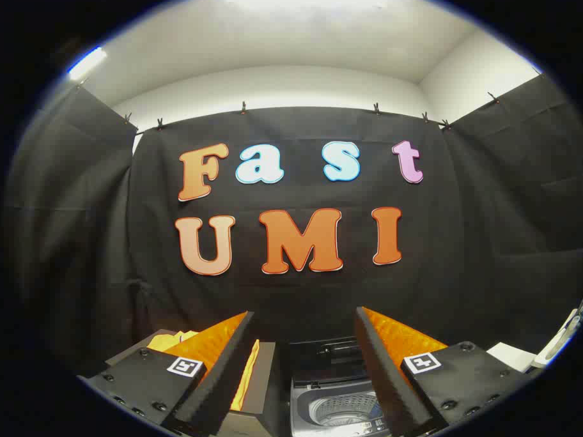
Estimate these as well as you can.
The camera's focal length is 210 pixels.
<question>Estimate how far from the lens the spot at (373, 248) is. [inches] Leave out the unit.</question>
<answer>37.4</answer>
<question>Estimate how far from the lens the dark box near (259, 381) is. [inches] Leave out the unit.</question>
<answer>12.2</answer>
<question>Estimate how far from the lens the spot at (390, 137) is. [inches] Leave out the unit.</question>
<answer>41.4</answer>
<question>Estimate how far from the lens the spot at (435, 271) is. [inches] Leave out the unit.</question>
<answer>36.6</answer>
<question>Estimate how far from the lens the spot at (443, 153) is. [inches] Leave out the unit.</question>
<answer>40.5</answer>
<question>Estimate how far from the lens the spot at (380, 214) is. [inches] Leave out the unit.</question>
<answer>38.3</answer>
